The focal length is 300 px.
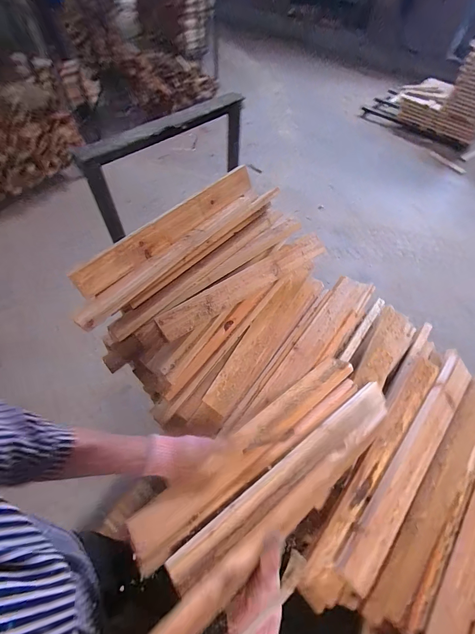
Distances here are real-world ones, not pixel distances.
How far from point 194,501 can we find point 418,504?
405 millimetres

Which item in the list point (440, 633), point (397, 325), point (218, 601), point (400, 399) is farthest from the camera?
point (397, 325)

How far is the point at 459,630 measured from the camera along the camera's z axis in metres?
0.43

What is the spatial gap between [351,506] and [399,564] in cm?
11.2

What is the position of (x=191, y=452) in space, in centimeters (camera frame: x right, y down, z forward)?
(-7.6, 22.4, 49.0)

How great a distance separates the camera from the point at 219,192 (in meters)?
0.74

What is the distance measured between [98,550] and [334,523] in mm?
507

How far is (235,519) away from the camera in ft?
1.42

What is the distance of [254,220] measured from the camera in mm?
801

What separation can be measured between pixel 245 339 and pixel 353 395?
269 millimetres

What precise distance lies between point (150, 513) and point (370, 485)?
1.261ft

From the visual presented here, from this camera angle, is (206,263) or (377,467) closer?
(377,467)

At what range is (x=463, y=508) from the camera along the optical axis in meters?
0.50

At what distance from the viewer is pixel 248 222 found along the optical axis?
0.79 m

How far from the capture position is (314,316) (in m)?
0.76

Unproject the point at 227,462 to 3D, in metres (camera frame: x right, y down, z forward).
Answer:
(-0.016, 0.241, 0.491)

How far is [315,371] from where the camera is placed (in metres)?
0.65

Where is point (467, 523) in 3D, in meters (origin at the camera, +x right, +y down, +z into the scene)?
(0.383, 0.342, 0.491)

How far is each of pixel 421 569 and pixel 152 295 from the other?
701 millimetres

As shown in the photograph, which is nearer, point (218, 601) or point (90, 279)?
point (218, 601)

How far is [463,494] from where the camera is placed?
51.2cm

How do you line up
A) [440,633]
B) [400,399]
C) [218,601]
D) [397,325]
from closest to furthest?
1. [218,601]
2. [440,633]
3. [400,399]
4. [397,325]
